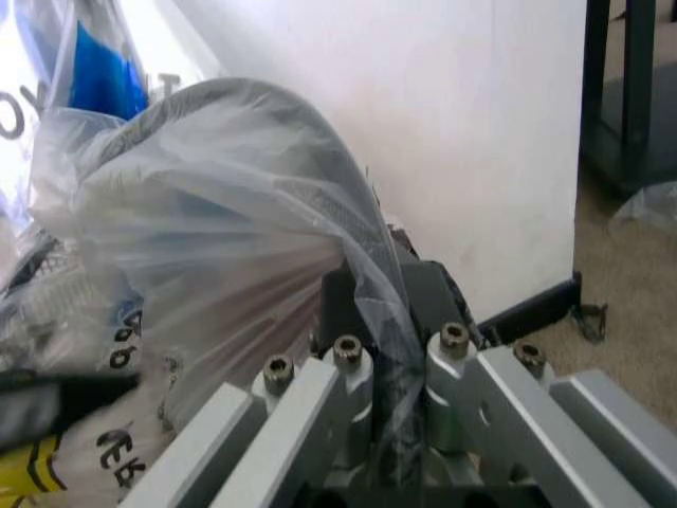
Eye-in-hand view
What depth would a depth sensor at the camera report for pixel (38, 326)? A rough figure will do.
Answer: 16 cm
What depth would a depth sensor at the camera report for pixel (225, 262)? A rough figure will do.
Answer: 13 cm
What depth would a depth sensor at the camera report for pixel (316, 186)? A rough figure will do.
Answer: 12 cm
What depth would a depth sensor at the camera report for pixel (629, 158)? A rough figure will do.
Answer: 70 cm
